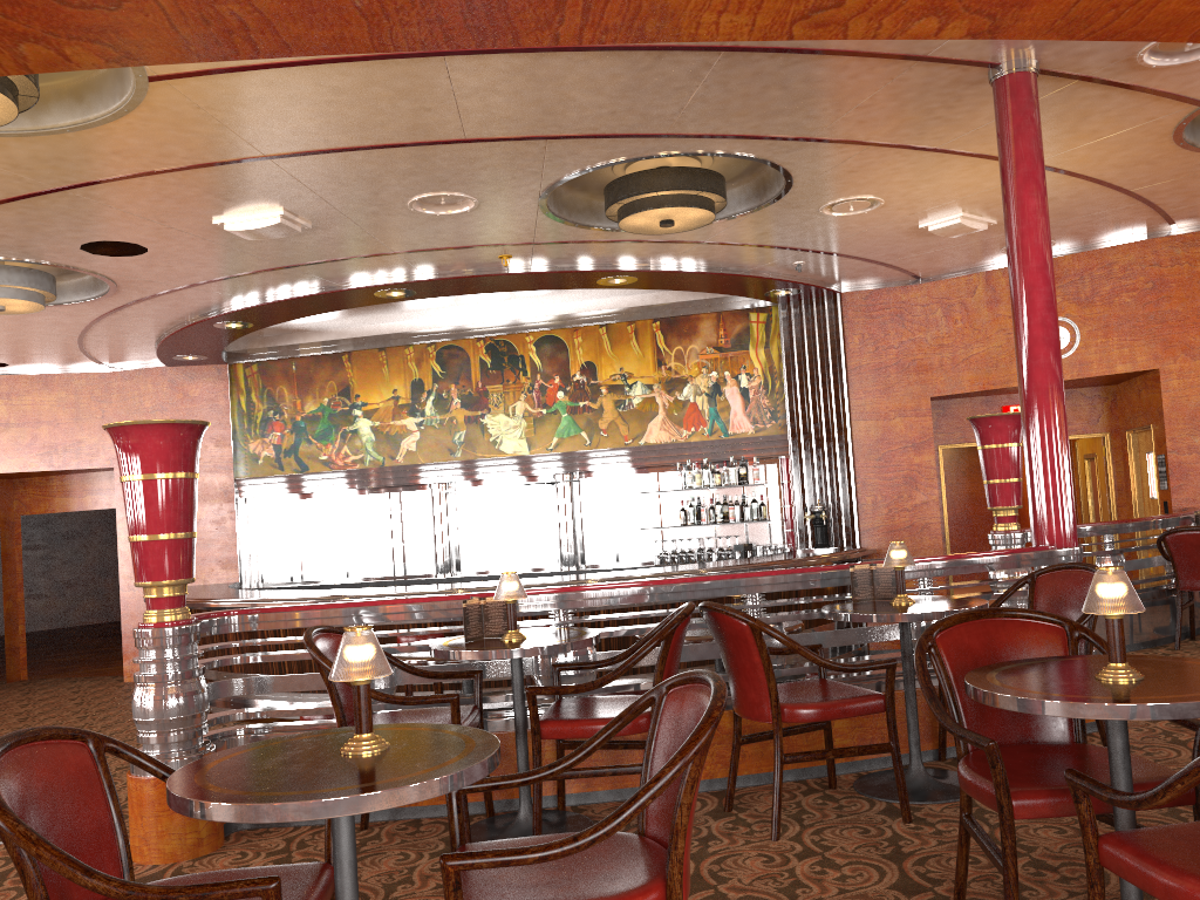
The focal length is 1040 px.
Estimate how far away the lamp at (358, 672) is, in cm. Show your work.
Opposite edges: (360, 625), (360, 758)
Real span ~ 27.4 cm
Span in pixels = 758 - 625 = 133 px
Depth = focal length * real span / span in pixels = 1040 * 27.4 / 133 = 214.3 cm
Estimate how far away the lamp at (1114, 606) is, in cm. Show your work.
Opposite edges: (1104, 558), (1130, 685)
Real span ~ 29.3 cm
Span in pixels = sqrt((1130 - 1104)**2 + (685 - 558)**2) = 130 px
Depth = focal length * real span / span in pixels = 1040 * 29.3 / 130 = 234.4 cm
